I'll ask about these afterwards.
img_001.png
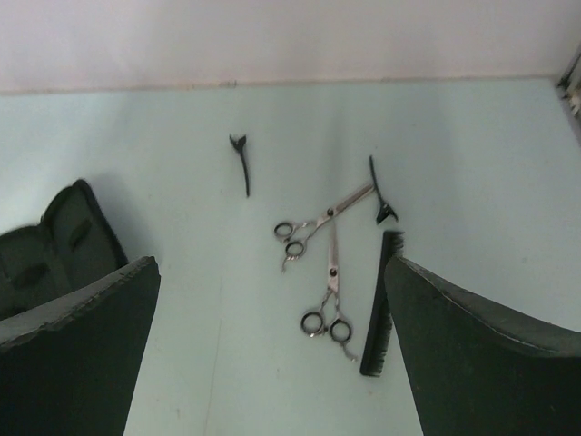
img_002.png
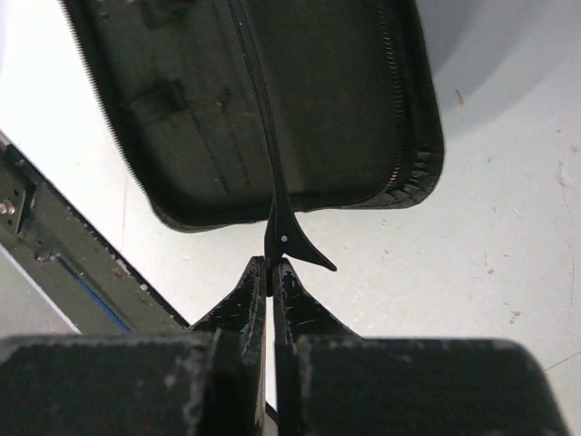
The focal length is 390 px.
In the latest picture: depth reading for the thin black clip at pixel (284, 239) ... 130 millimeters.
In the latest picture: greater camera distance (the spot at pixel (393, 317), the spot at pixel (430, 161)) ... The spot at pixel (393, 317).
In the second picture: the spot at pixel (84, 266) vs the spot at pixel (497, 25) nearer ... The spot at pixel (497, 25).
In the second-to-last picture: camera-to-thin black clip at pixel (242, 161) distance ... 567 millimeters.
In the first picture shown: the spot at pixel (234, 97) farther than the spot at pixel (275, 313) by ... 235 millimeters.
